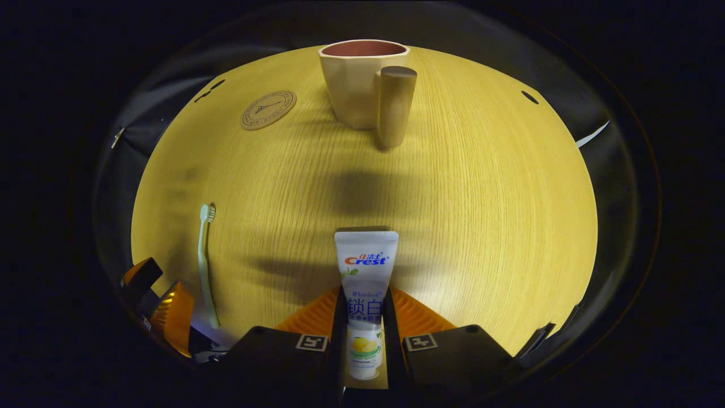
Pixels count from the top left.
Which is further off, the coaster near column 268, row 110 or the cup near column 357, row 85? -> The coaster
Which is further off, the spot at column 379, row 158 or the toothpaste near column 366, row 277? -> The spot at column 379, row 158
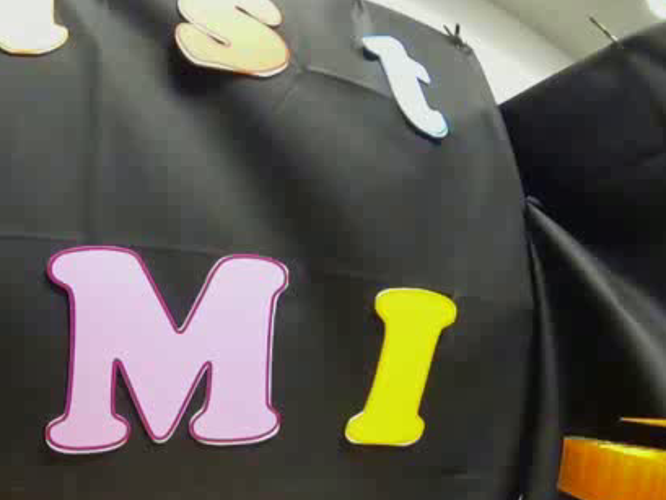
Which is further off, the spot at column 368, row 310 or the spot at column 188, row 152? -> The spot at column 368, row 310
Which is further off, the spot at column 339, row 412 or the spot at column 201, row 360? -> The spot at column 339, row 412
